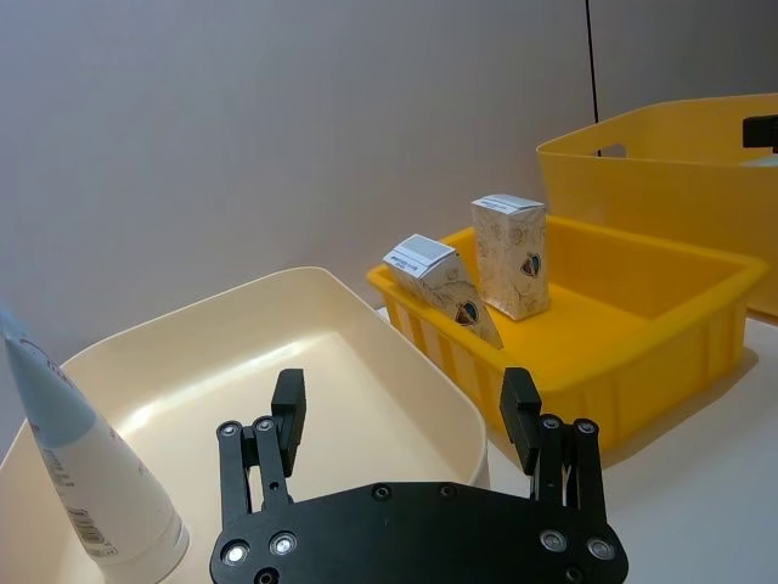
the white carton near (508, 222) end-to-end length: 0.106 m.
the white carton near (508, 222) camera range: 0.385 m.
